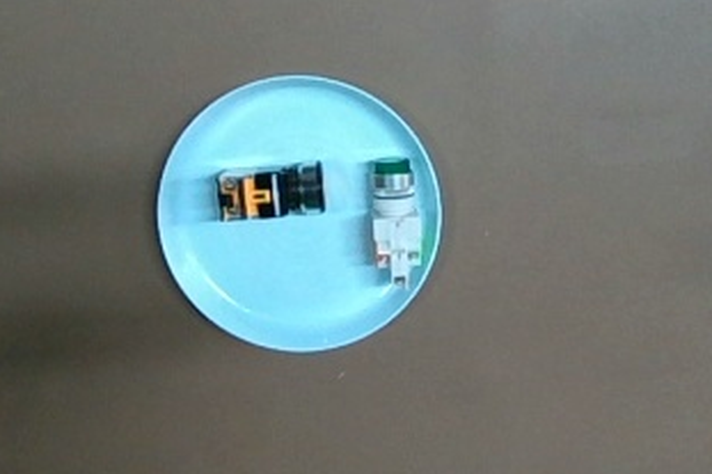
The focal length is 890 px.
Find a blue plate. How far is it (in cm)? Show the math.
Pixel: (291, 282)
Opposite edges: (159, 214), (440, 214)
Apparent size = 440 - 159 = 281 px
True size ≈ 18.5 cm
Distance from the camera = focal length * true size / apparent size = 890 * 18.5 / 281 = 58.6 cm
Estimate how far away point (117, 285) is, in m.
0.607
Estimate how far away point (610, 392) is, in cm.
62.1
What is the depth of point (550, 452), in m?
0.629
